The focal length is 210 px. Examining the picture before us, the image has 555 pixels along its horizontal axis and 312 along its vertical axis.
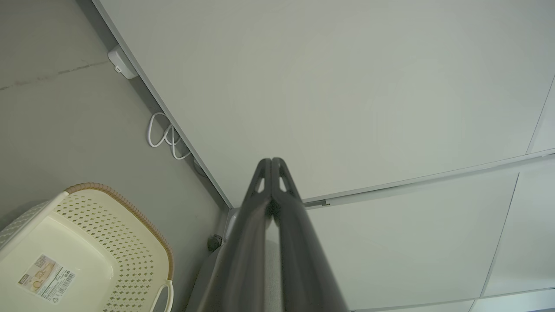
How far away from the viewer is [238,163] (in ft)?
2.683

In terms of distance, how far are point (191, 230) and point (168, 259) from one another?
32.5 centimetres

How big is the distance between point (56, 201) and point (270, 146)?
569 millimetres

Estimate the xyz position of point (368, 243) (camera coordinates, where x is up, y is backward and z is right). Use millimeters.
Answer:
(-466, -1042, 452)

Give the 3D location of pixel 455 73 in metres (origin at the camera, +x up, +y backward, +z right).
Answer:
(0.221, -0.590, 0.512)

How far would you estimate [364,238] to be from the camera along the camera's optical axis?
1024 millimetres

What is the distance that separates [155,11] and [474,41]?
2.800 ft

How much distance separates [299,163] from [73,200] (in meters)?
0.632

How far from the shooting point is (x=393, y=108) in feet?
2.173

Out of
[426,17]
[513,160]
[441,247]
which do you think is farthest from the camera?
[441,247]

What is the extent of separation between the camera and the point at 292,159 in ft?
2.611

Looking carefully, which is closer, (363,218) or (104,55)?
(104,55)

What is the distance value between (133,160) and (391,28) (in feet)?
2.651

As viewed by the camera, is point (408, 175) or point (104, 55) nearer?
point (104, 55)

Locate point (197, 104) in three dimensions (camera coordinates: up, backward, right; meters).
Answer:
(0.148, -0.687, -0.260)

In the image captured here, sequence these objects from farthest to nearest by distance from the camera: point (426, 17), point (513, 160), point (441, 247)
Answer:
point (441, 247)
point (513, 160)
point (426, 17)

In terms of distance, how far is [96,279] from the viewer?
43.4cm

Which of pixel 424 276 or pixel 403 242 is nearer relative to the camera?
pixel 403 242

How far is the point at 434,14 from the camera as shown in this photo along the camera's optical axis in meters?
0.513

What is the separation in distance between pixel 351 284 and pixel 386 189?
75.5 cm

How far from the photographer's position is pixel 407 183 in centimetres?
84.0

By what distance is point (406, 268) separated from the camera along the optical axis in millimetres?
1125

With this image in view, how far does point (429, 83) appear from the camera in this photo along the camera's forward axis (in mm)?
611
